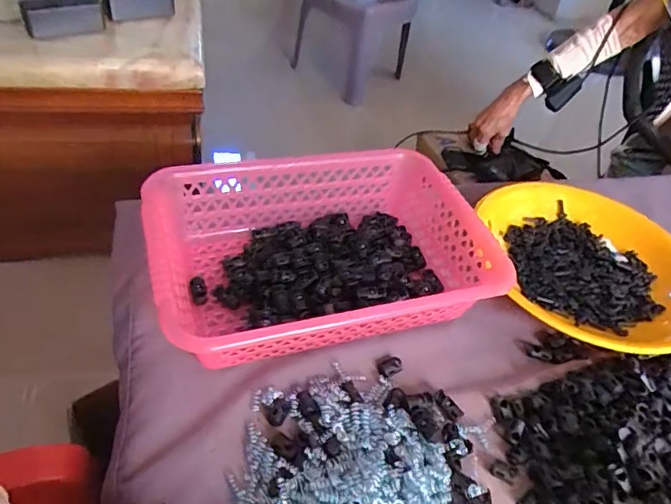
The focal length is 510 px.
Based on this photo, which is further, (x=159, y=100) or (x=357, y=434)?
(x=159, y=100)

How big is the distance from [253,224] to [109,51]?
470 mm

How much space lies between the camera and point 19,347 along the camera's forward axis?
1304 millimetres

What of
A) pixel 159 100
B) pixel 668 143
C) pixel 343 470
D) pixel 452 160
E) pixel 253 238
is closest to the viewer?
pixel 343 470

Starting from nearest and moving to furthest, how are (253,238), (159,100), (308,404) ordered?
(308,404)
(253,238)
(159,100)

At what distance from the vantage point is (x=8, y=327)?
1262mm

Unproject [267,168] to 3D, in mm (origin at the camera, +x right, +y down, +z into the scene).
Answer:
(-70, -85, 521)

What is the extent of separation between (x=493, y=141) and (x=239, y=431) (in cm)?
85.2

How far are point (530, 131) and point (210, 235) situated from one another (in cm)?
78.5

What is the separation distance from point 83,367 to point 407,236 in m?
1.19

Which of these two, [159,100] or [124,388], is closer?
[124,388]

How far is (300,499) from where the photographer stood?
13.83 inches

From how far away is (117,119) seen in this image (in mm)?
860

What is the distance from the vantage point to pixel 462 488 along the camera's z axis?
0.38m

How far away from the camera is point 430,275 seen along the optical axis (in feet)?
1.76

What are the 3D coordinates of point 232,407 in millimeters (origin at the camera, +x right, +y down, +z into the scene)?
(-82, 123, 403)

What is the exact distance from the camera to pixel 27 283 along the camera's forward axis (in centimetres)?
119.0

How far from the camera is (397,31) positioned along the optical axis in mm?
1907

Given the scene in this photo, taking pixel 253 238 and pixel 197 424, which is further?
pixel 253 238

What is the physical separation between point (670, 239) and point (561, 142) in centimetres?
51.2

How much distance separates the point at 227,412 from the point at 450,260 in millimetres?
269

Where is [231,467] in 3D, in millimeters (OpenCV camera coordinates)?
(-76, 157, 370)

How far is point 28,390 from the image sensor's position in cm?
137.2
